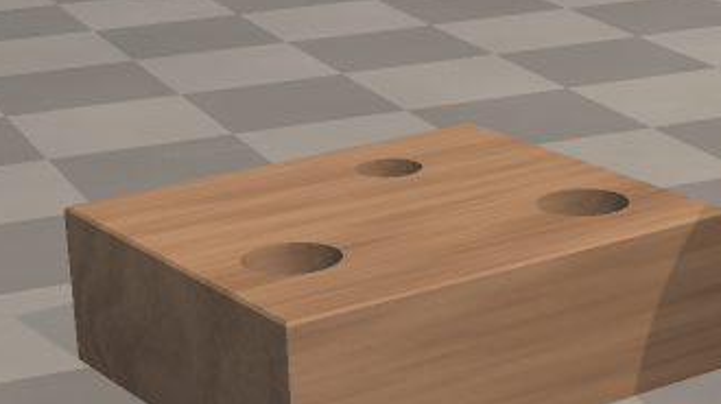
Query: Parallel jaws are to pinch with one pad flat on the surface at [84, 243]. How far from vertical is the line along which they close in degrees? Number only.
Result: 90
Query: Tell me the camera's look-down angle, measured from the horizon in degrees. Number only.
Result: 17
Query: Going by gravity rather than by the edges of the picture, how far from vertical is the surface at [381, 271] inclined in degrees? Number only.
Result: 90
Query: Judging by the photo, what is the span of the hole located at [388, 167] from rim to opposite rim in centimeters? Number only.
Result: 1
